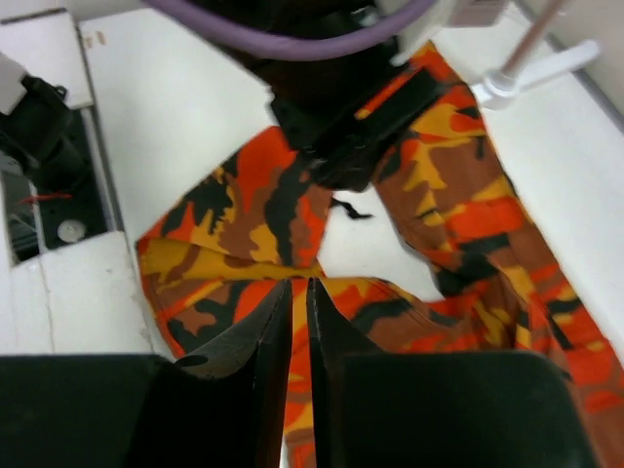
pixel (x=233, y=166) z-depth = 0.49m.
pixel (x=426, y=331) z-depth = 0.36m.
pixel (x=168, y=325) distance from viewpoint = 0.38m.
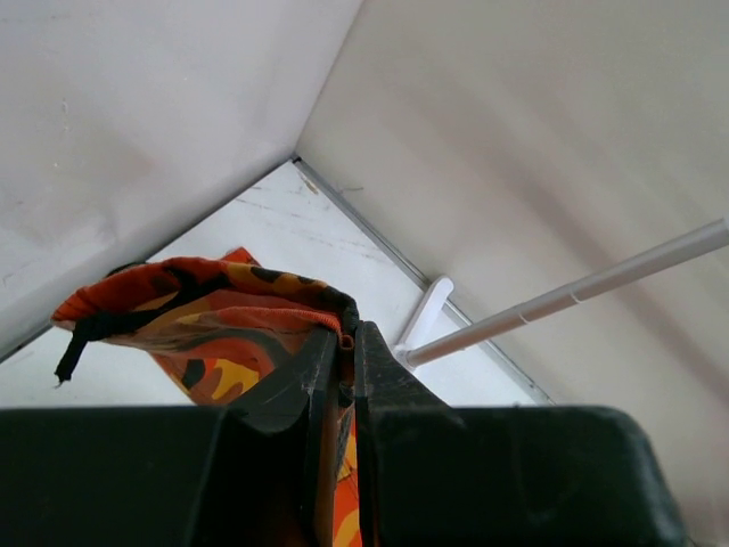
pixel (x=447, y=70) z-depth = 0.55m.
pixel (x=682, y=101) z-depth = 0.45m.
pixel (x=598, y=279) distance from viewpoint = 0.40m.
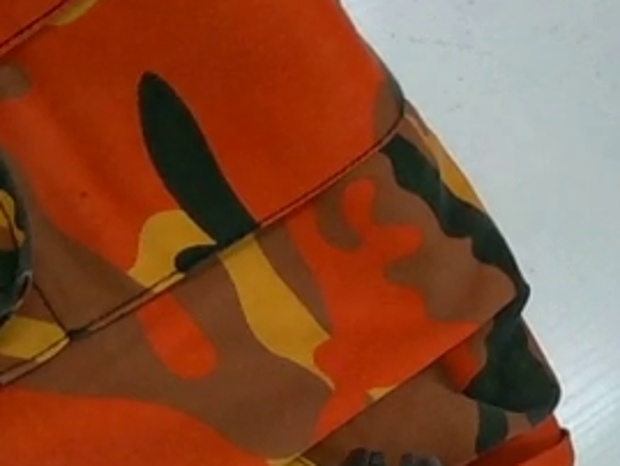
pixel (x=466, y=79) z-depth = 0.33m.
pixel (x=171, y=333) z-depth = 0.27m.
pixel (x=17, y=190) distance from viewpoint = 0.25m.
